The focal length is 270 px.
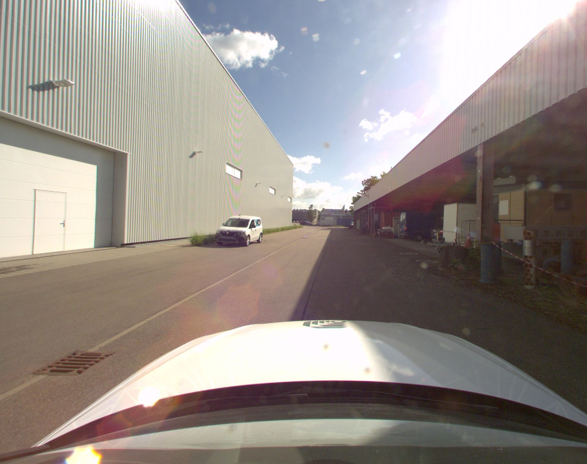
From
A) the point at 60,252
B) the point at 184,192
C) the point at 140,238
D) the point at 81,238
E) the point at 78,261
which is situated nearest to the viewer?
the point at 78,261

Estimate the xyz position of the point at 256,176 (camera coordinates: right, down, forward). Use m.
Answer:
(-4.46, -6.79, 33.49)

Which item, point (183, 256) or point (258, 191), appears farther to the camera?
point (258, 191)

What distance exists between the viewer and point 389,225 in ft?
87.5

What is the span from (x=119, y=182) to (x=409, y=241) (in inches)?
732

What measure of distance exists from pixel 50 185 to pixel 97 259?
3598 millimetres

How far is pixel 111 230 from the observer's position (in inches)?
533

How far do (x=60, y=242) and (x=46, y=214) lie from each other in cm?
116

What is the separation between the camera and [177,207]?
1754 cm

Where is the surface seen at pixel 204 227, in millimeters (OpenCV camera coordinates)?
(-6616, -356, 21083)

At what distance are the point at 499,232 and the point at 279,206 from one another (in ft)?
135

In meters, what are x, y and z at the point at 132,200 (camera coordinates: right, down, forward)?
(-7.73, -1.54, 13.78)

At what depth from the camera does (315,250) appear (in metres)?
14.2

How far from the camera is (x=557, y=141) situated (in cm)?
1038

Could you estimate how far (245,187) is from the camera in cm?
2988

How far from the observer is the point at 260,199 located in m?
35.6

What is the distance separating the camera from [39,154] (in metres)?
10.3

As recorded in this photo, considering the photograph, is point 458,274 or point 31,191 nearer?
point 458,274

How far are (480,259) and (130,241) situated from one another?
48.0 feet

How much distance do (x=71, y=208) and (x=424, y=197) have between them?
34575 millimetres

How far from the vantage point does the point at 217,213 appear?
910 inches

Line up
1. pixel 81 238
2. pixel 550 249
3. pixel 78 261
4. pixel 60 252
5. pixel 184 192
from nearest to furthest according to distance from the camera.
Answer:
pixel 550 249 < pixel 78 261 < pixel 60 252 < pixel 81 238 < pixel 184 192

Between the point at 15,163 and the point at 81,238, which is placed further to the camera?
the point at 81,238
